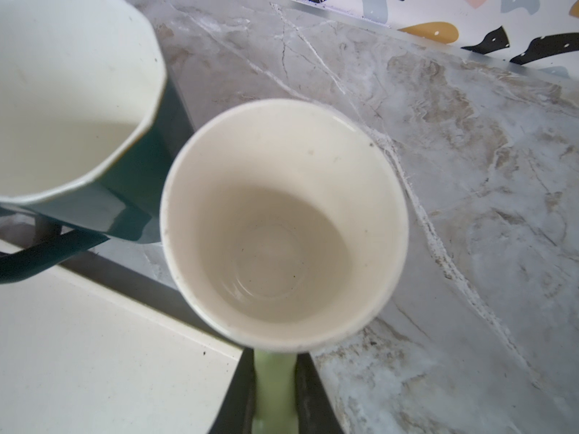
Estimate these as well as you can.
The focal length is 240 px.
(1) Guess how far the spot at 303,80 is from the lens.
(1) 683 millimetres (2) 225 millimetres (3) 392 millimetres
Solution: (2) 225 millimetres
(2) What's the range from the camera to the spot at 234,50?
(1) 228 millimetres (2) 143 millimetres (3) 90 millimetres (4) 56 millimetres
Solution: (1) 228 millimetres
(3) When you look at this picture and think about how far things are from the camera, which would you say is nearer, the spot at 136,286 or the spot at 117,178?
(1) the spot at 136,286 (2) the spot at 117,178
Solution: (2) the spot at 117,178
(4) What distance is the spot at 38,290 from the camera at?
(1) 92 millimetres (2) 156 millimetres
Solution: (2) 156 millimetres
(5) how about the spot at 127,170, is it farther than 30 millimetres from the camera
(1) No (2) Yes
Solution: (2) Yes
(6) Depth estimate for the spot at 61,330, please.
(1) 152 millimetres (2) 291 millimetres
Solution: (1) 152 millimetres
